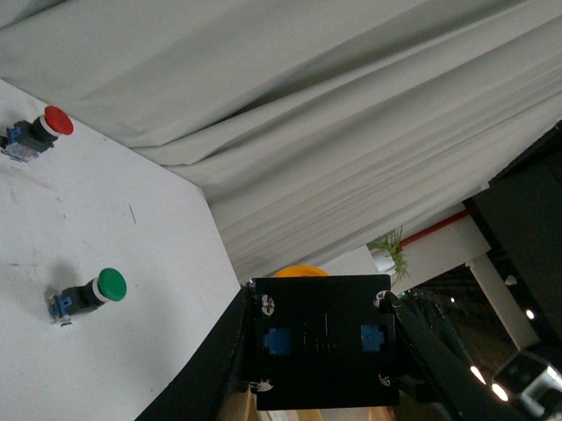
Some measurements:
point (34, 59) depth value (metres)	0.441
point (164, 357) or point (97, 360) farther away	point (164, 357)
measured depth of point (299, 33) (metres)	0.575
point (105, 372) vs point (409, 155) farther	point (409, 155)
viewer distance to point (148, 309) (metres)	0.532
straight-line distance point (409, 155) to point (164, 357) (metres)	1.038
